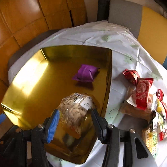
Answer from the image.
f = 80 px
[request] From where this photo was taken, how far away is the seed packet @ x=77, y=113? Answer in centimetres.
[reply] 12.6
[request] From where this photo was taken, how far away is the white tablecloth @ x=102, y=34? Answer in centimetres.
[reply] 35.1
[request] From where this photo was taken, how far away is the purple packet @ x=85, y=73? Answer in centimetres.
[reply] 18.5
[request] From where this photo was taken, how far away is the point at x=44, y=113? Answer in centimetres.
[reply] 16.5
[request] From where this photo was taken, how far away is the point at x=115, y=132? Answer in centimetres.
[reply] 6.2
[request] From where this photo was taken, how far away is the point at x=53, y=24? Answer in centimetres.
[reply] 69.2
